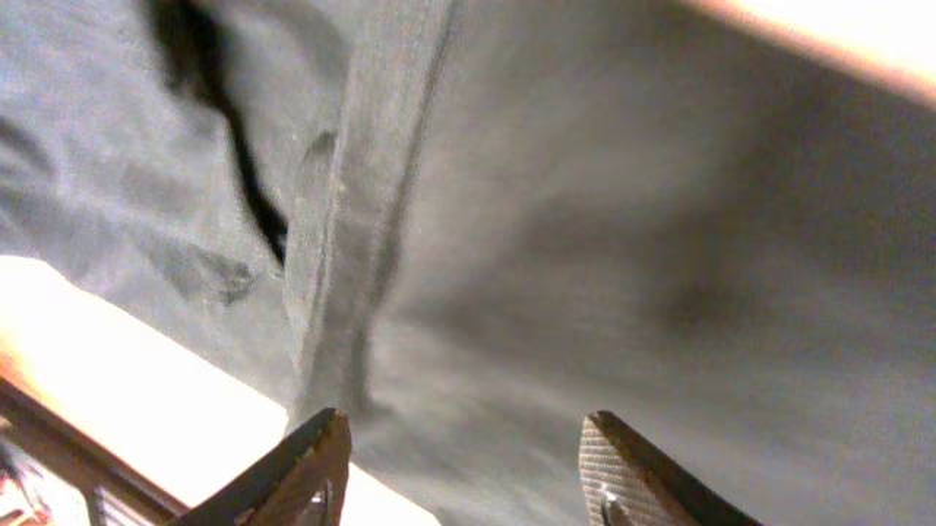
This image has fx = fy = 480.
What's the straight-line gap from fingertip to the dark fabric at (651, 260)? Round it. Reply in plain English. The gap from the gripper tips to the dark fabric at (651, 260) is around 7 cm.
